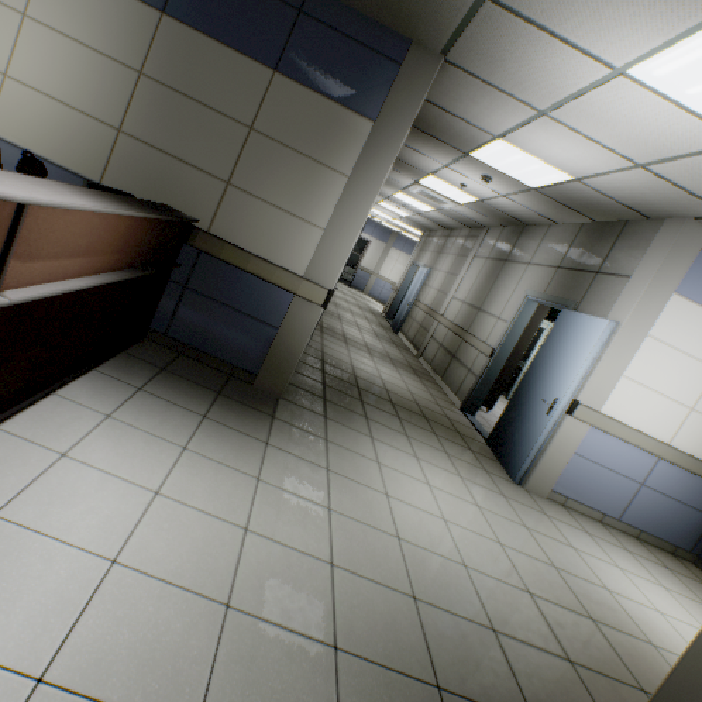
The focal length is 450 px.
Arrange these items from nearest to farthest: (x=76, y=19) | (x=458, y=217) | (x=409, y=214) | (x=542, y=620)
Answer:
(x=542, y=620)
(x=76, y=19)
(x=458, y=217)
(x=409, y=214)

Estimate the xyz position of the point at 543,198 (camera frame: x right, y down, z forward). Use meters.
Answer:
(2.58, -2.08, 6.16)

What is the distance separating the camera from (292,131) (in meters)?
3.74

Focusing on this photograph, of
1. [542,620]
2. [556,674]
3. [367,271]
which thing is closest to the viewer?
[556,674]

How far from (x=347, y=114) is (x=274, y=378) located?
2430mm

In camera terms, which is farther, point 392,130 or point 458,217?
point 458,217

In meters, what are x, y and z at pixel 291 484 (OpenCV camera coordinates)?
(-0.41, 0.87, 3.02)

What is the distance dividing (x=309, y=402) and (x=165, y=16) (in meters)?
3.60

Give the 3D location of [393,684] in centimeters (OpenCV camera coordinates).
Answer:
(17, 139, 199)

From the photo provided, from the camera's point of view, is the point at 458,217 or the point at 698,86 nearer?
the point at 698,86

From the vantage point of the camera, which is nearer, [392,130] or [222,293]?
[392,130]

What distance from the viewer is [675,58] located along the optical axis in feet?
8.47

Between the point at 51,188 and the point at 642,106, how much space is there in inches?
146

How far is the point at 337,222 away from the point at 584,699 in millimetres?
3517

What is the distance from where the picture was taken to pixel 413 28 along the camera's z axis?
3428 millimetres

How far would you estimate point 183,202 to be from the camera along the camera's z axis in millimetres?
3815

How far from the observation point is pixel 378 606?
93.2 inches

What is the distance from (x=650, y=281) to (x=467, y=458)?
268 centimetres

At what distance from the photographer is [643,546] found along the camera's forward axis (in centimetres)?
544

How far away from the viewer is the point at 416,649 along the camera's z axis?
224 cm

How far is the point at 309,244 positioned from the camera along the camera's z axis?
3.99 metres

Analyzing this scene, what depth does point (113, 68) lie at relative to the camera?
3.50 meters

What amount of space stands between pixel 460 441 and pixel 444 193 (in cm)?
502
